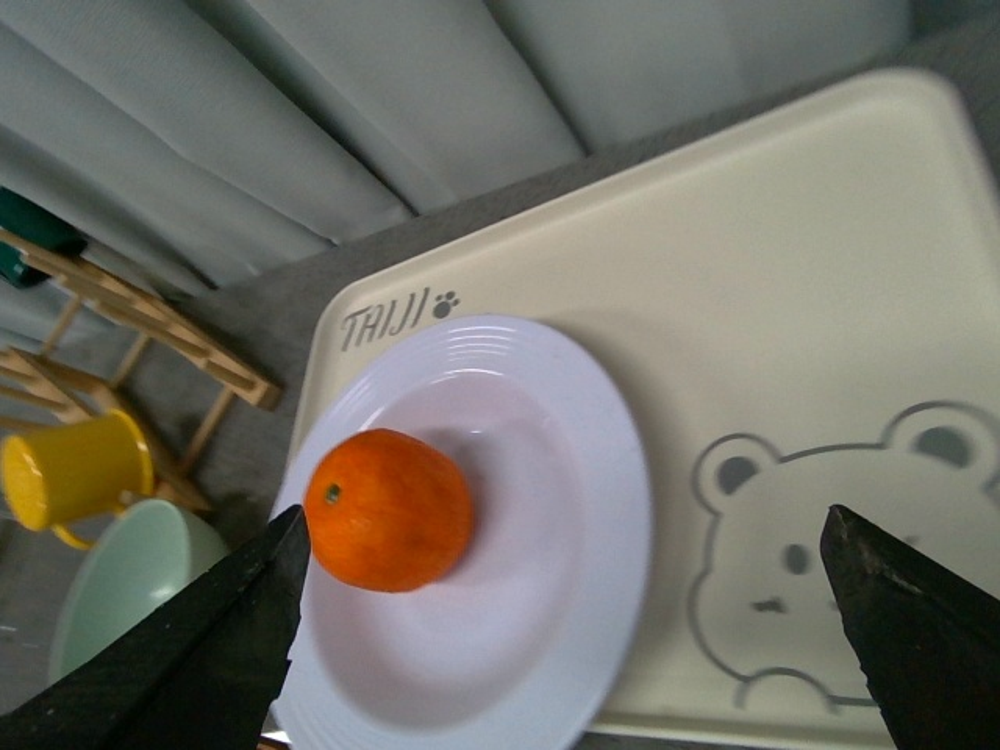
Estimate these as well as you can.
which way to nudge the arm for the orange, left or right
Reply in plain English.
Looks like left.
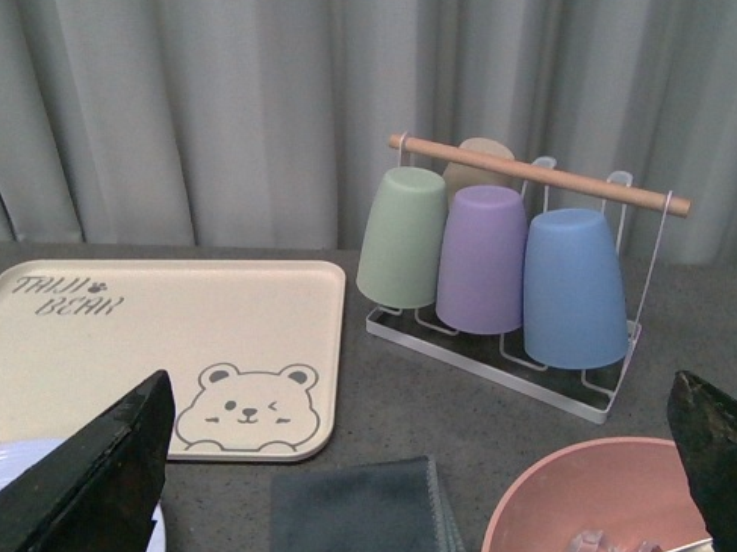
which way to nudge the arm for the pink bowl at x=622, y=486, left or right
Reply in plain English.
Looks like right.
